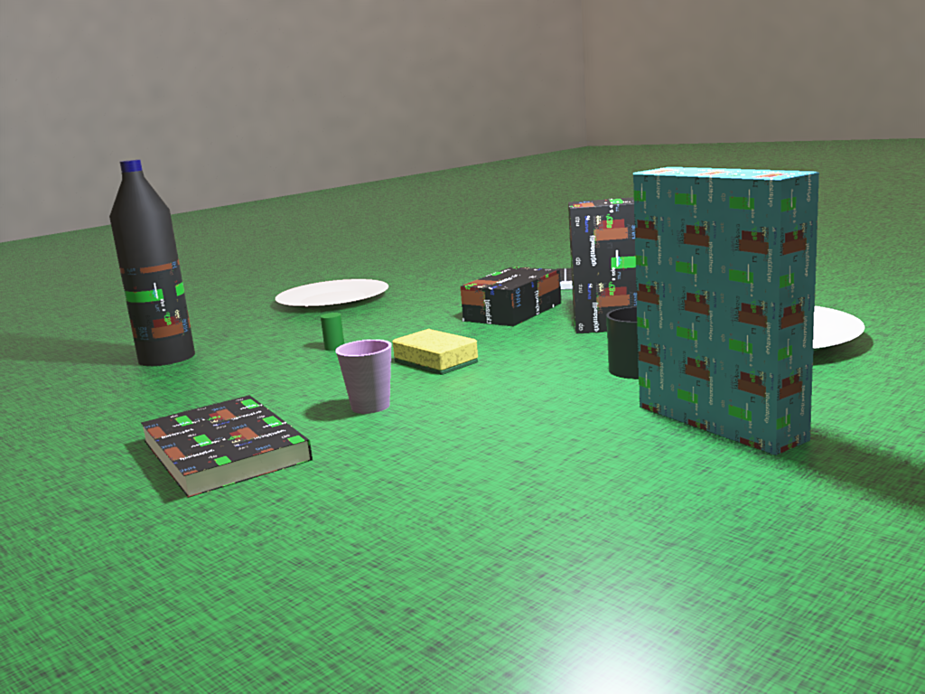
Question: Let me know the depth of the box at pixel column 727, row 300.
Answer: 85.4 cm.

Question: Quick one: depth of point column 397, row 357?
Answer: 124.5 cm.

Question: If you stretched a string from the book at pixel column 224, row 445 straight to the box at pixel column 727, row 300, how long would it be?
Answer: 54.6 cm.

Question: What's the distance from my viewpoint to the cup at pixel column 367, row 374?
Answer: 103.6 cm.

